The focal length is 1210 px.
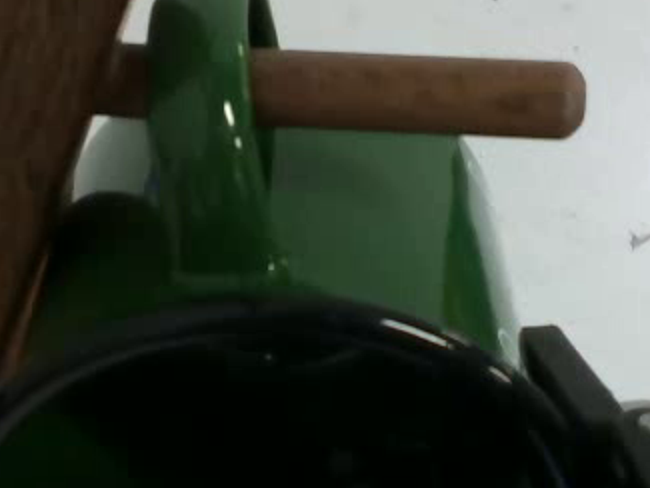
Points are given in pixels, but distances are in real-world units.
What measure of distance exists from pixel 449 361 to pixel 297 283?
0.021m

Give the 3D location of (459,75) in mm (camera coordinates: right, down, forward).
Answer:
(18, -22, 159)

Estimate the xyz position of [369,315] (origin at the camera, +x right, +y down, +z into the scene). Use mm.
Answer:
(5, 9, 145)

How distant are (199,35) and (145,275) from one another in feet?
0.114

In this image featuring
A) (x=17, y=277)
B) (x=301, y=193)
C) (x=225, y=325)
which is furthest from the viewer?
(x=17, y=277)

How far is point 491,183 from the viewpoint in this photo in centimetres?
37.9

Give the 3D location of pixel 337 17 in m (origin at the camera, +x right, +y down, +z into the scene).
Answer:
(0.004, -0.073, 0.389)

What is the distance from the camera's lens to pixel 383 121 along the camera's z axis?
16.2 centimetres

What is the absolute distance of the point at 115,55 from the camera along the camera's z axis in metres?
0.162

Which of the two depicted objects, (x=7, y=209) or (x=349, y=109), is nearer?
(x=349, y=109)

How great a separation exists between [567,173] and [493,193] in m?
0.033

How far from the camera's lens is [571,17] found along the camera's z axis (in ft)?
1.441

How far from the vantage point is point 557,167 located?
0.396 m

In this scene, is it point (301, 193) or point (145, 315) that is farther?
point (301, 193)

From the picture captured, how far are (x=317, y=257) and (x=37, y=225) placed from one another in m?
0.052

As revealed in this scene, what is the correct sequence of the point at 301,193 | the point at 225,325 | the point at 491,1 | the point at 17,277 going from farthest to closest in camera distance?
the point at 491,1, the point at 17,277, the point at 301,193, the point at 225,325

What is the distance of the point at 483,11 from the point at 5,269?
0.865 feet

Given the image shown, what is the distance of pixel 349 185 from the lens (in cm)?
17.4

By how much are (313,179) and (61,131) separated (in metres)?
0.036

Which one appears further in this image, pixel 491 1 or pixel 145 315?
pixel 491 1

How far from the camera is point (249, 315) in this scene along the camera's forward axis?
143 millimetres

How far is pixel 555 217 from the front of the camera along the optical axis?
0.383m

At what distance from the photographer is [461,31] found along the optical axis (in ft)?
1.348
